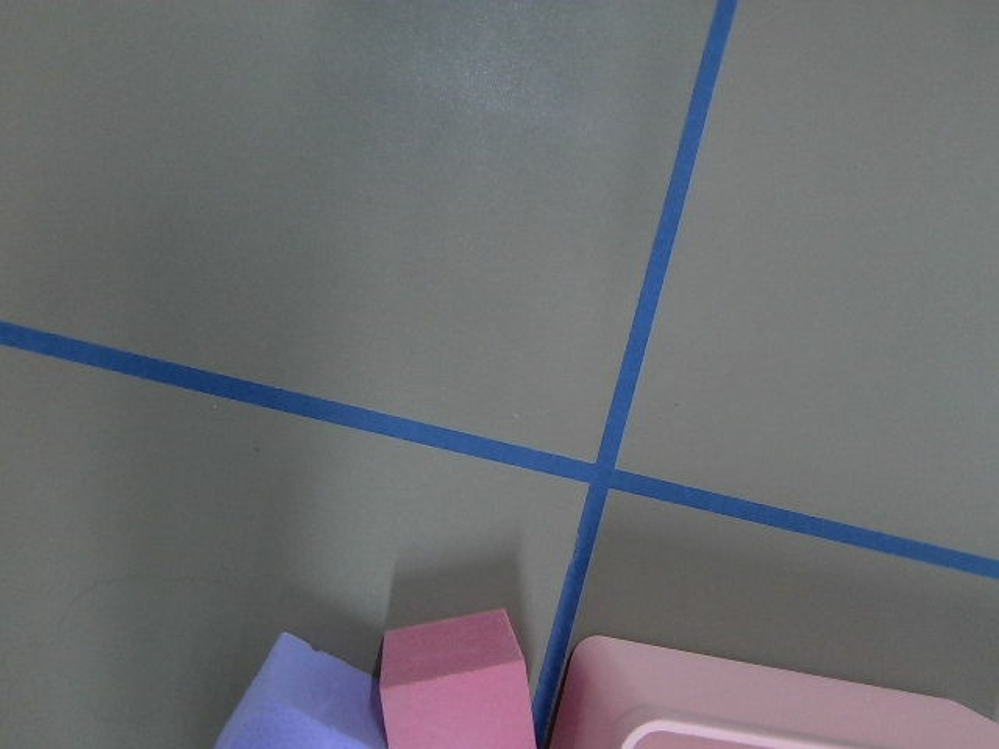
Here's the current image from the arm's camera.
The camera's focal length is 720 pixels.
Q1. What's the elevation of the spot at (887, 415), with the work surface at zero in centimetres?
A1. 0.0 cm

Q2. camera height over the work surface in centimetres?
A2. 34.0 cm

